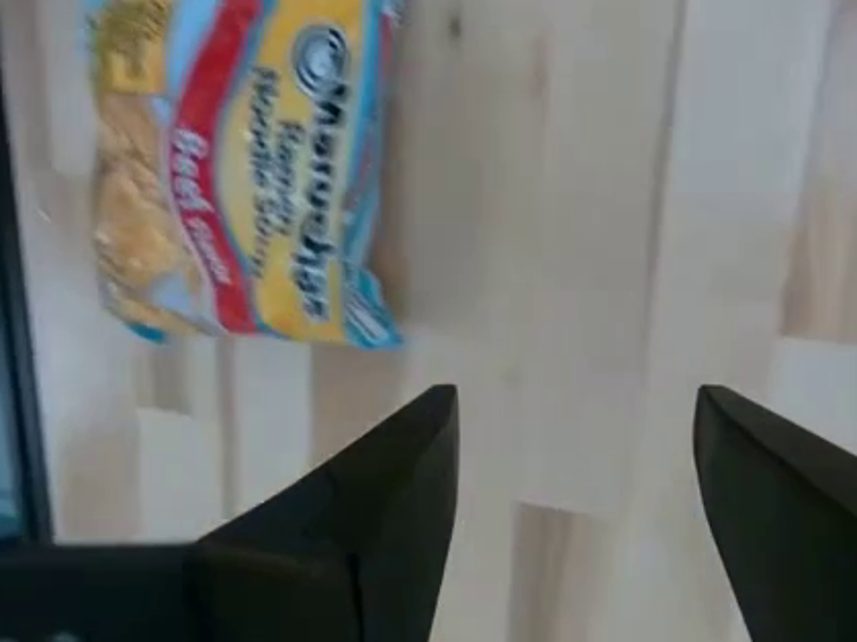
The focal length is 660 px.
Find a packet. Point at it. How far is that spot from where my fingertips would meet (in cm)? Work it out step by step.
Where the fingertips would meet: pixel (577, 413), depth ≈ 10.9 cm
Packet: pixel (238, 52), depth ≈ 21.1 cm
Forward = object depth − fingertip depth = 21.1 − 10.9 = 10.2 cm
Right of the fingertips ≈ -10.0 cm
Down from the fingertips ≈ -9.9 cm
Total distance = √(forward² + right² + down²) = √(10.2² + (-10.0)² + (-9.9)²) = 17.4 cm
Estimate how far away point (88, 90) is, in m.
0.27
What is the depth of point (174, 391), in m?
0.29
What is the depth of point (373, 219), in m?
0.25
